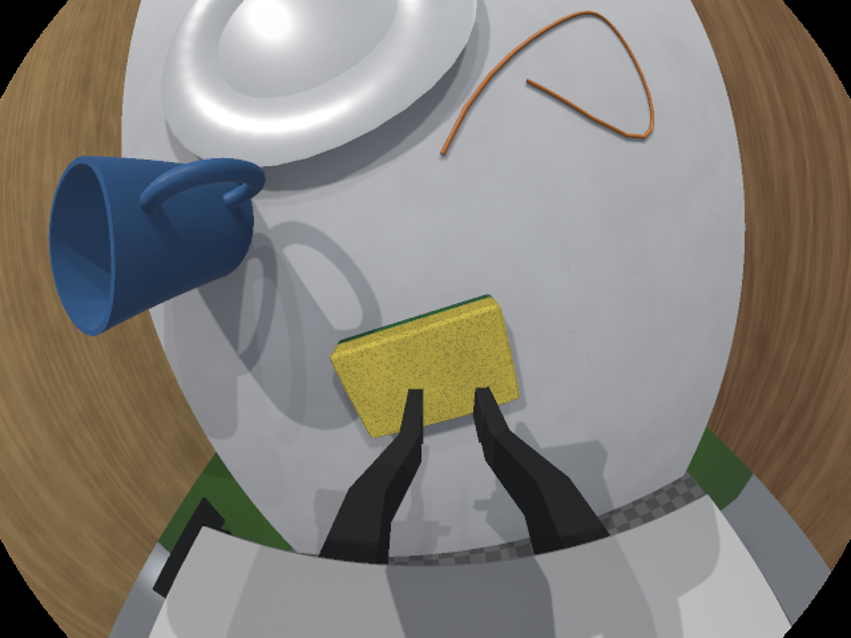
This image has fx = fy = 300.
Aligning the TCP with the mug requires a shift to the left.
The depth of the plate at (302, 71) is 12.6 cm.
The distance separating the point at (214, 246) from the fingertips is 14.1 cm.
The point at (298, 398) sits 13.4 cm from the gripper's fingertips.
